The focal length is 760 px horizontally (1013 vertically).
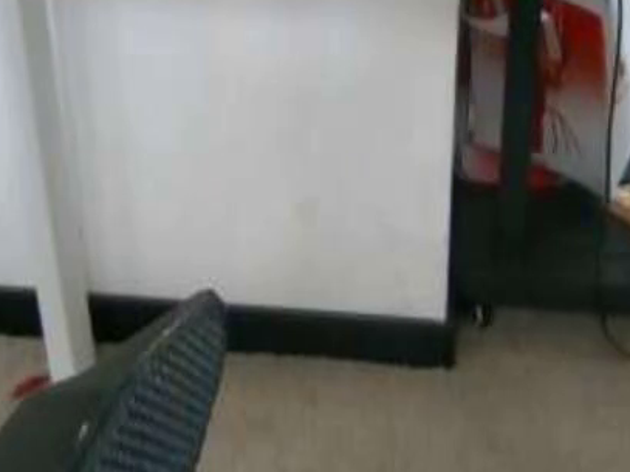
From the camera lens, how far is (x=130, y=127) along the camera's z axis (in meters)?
0.90

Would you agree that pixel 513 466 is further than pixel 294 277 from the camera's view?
No

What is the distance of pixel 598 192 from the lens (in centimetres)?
105.3

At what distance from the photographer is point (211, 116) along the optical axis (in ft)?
2.89

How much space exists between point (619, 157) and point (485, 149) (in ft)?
0.65

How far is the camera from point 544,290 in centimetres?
92.8

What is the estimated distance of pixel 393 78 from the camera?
2.712ft

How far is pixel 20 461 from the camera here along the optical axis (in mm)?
87

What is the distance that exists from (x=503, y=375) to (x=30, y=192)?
0.55 meters

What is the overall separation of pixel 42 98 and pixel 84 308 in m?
0.20

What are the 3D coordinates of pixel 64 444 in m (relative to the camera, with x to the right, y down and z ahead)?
(-0.026, 0.017, 0.087)

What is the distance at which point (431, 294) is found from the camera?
90.5 centimetres

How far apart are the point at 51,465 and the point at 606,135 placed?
1.00 m

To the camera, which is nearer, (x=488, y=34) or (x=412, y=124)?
(x=412, y=124)

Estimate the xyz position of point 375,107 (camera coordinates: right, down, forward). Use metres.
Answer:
(0.072, -0.106, 0.842)

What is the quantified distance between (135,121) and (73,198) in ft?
0.30

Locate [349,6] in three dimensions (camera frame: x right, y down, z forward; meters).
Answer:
(0.041, -0.183, 0.811)

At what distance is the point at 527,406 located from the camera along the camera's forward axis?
0.86m

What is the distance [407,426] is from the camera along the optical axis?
84.0 cm

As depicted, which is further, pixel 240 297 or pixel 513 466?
pixel 240 297

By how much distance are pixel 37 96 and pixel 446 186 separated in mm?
428
